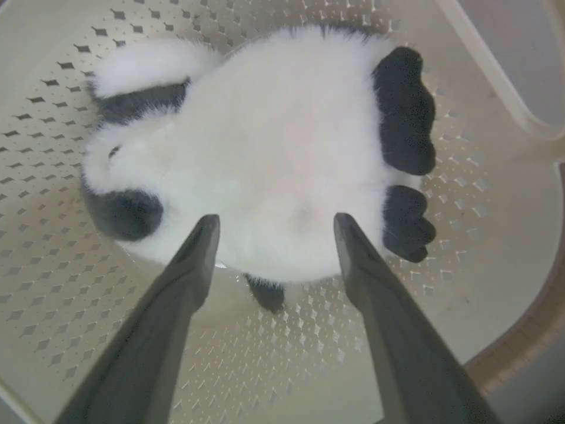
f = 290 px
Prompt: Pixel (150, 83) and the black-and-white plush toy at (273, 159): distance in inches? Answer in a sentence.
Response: Between pixel (150, 83) and the black-and-white plush toy at (273, 159), the distance is 3.6 inches.

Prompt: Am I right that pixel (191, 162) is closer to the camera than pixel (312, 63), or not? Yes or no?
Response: no

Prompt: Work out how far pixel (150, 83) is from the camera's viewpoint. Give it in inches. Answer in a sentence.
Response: In camera coordinates, pixel (150, 83) has a depth of 6.4 inches.

